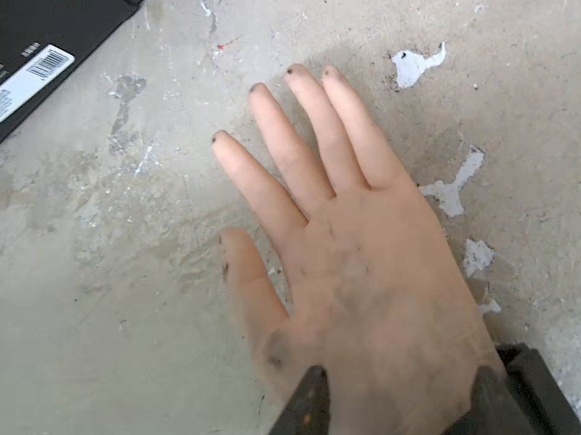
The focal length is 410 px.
How far off is point (441, 180) from point (565, 374)?
a) 9 cm
b) 19 cm
c) 13 cm
a
I'm trying to tell which is farther from the camera, point (565, 374) or point (174, 43).
a) point (565, 374)
b) point (174, 43)
b
How far from the camera would you say point (162, 423) is?
a) 27 cm
b) 8 cm
c) 12 cm
d) 18 cm
a
Point (419, 198): less than 30 cm from camera?
a) Yes
b) No
a
how far between point (419, 198) and point (174, 43)
a) 63 cm
b) 23 cm
c) 38 cm
b
Say the depth of point (494, 65).
a) 9 cm
b) 18 cm
b
point (539, 174) vs point (441, 180), which is further away
a) point (441, 180)
b) point (539, 174)
a
If you stretched a string from point (539, 174) straight to point (162, 423), how long would it be?
a) 24 cm
b) 12 cm
c) 17 cm
a
